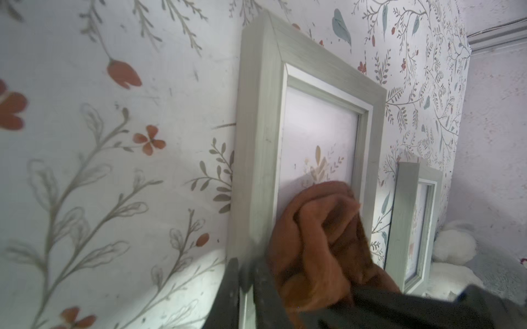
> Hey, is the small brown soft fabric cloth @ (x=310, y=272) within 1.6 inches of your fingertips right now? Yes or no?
yes
